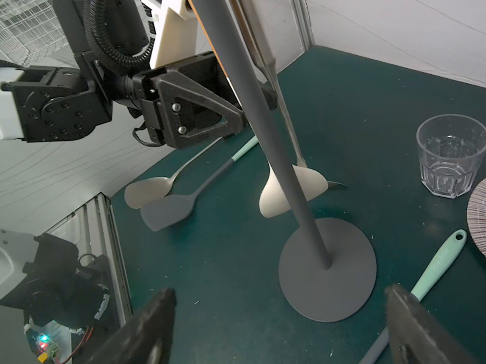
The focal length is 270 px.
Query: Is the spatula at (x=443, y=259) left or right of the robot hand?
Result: right
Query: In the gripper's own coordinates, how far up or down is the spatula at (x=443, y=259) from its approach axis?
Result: 0.180 metres down
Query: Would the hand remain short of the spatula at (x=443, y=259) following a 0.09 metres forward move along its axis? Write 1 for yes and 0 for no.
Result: 1
